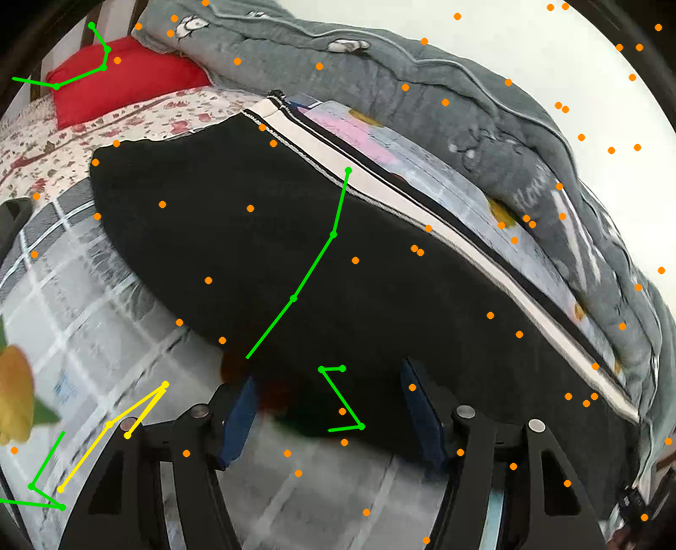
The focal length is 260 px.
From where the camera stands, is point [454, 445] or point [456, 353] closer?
point [454, 445]
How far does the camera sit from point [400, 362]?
11.5 cm or so.
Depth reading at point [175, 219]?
About 11.6 cm.
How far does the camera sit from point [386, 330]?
12.1 cm, roughly.
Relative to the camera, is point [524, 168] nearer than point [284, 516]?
Nope.
